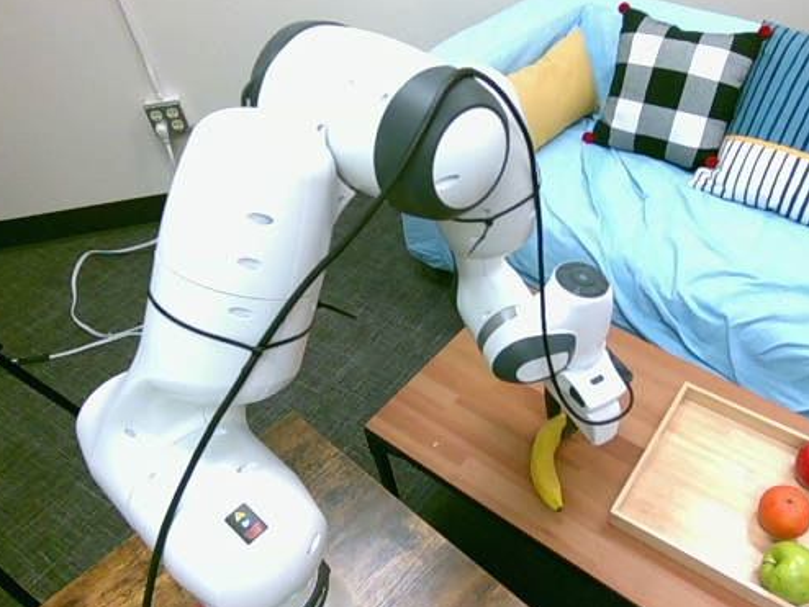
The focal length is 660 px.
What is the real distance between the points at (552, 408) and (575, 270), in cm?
30.8
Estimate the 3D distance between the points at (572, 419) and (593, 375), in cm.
13.2
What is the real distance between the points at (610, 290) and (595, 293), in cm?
2.4
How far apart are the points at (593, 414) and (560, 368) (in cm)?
11.7
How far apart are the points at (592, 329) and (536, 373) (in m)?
0.10
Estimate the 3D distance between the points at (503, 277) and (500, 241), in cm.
24.6
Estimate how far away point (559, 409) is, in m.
1.06
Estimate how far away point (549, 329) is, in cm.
79.7
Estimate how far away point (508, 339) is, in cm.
80.3
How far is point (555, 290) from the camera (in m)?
0.81
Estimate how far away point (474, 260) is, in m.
0.66
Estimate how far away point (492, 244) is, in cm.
61.4
